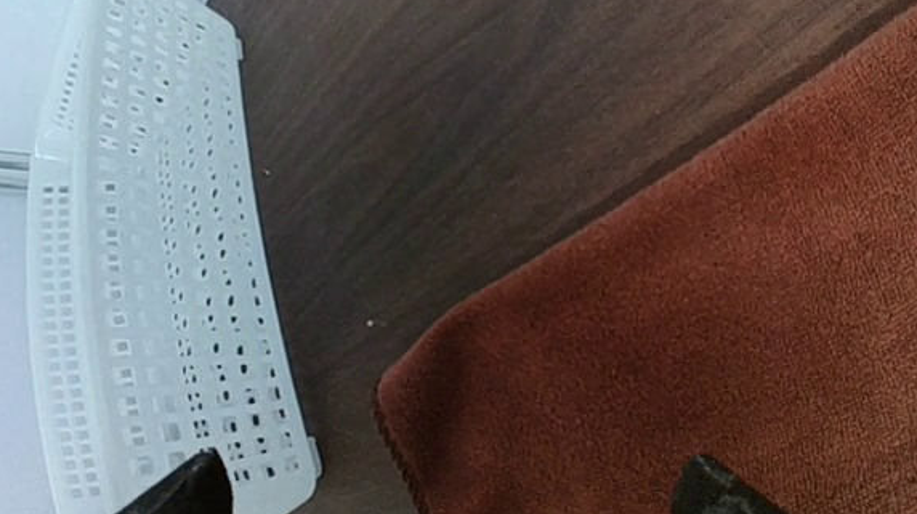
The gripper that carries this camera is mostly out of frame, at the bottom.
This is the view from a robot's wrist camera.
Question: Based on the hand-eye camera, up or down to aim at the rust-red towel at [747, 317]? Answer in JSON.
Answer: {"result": "up"}

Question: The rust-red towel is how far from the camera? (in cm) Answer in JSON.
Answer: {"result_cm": 11.1}

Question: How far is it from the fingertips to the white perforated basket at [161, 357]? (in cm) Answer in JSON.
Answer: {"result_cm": 13.0}

